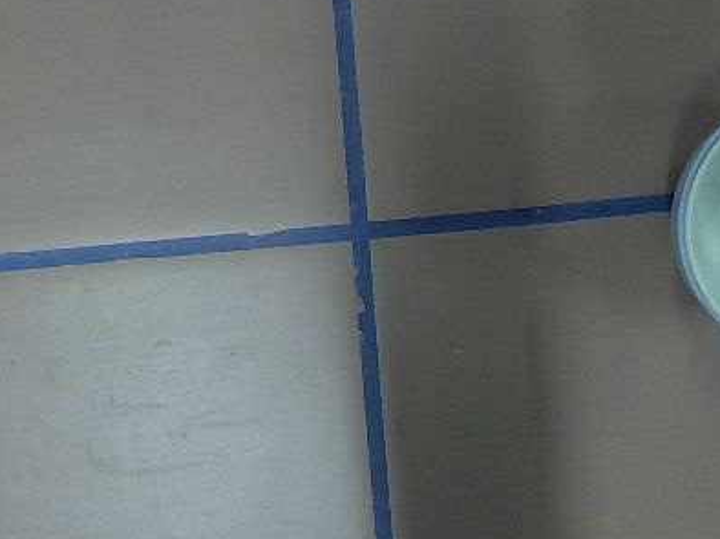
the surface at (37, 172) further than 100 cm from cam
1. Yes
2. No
2
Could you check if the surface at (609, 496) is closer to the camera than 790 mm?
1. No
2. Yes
2
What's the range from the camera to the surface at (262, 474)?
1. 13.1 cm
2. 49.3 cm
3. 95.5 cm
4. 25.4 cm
2
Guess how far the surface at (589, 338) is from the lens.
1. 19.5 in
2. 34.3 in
1
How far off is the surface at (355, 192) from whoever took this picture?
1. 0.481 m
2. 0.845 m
1
